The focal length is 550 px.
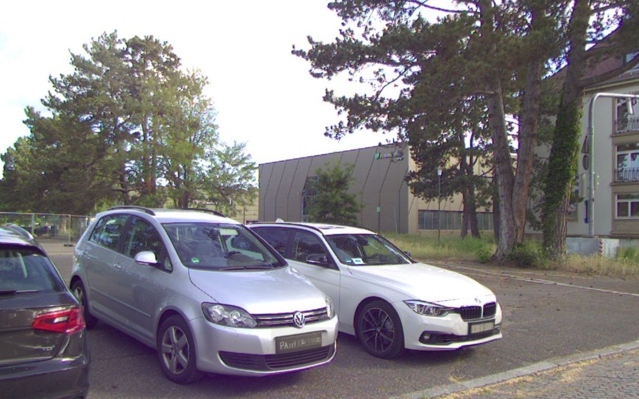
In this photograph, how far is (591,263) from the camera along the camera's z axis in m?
18.1

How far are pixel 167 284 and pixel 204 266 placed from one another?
41 cm

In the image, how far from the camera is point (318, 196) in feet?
160

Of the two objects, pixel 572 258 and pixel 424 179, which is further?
pixel 424 179

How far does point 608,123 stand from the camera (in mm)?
45477

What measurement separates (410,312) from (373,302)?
0.53 meters

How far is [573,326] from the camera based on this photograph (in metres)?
8.82

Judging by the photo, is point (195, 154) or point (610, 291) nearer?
point (610, 291)

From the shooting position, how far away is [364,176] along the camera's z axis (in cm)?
6441

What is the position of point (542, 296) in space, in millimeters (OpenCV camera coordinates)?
(4327, 1852, 11672)

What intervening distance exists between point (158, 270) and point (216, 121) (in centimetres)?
3939

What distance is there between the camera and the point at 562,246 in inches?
824

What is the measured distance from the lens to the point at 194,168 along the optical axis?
41.9 metres

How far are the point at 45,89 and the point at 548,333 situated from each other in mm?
47596

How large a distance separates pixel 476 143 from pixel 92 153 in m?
31.2

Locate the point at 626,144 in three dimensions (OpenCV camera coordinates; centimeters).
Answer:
(2222, -378, 4462)

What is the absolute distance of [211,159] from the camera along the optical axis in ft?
146

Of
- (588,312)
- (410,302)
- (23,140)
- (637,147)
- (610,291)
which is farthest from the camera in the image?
(23,140)

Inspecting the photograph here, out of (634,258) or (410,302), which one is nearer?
(410,302)

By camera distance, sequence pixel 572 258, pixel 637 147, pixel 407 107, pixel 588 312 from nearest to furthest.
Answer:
pixel 588 312 < pixel 407 107 < pixel 572 258 < pixel 637 147

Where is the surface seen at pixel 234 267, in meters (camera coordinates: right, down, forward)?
(-0.85, 0.65, 5.44)

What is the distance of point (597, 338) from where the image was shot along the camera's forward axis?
8261mm

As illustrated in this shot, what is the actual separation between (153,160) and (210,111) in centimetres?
628
